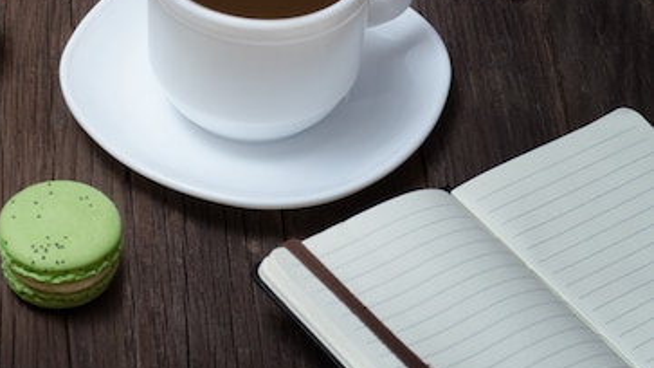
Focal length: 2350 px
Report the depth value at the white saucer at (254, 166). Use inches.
Approximately 34.8 inches
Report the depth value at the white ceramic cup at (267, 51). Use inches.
Approximately 33.2 inches
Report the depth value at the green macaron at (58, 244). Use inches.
Approximately 32.7 inches
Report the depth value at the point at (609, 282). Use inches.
Approximately 33.2 inches
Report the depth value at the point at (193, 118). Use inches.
Approximately 34.8 inches
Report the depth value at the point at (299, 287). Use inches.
Approximately 32.4 inches
